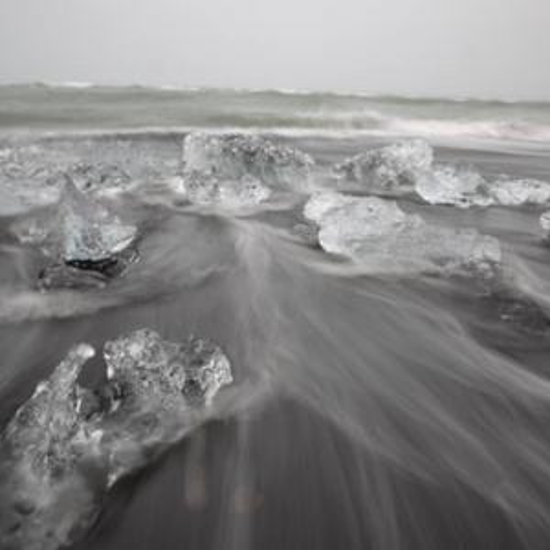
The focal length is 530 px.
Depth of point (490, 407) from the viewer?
1.56 m.
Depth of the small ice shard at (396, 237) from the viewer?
2.32 m.
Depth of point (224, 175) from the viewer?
3.34 m.
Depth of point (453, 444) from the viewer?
1.46 m.
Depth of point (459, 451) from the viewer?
1.44 m.
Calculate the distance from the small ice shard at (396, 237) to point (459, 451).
It comes to 1.10 m.
